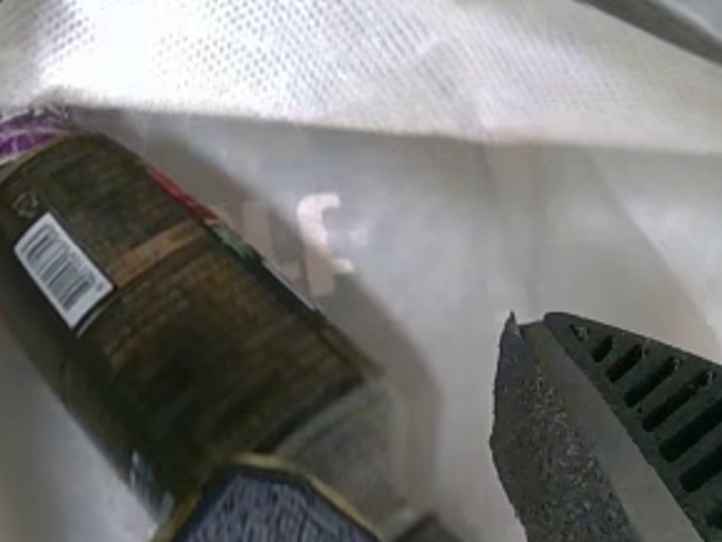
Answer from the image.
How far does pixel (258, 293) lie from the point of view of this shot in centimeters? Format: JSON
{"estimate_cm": 25.1}

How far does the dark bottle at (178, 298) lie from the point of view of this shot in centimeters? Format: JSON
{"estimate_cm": 24.4}

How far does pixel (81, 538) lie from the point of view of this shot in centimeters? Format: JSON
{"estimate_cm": 26.8}

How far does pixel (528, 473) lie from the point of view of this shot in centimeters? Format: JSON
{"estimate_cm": 11.0}

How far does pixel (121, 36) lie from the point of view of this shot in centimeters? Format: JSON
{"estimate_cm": 13.1}

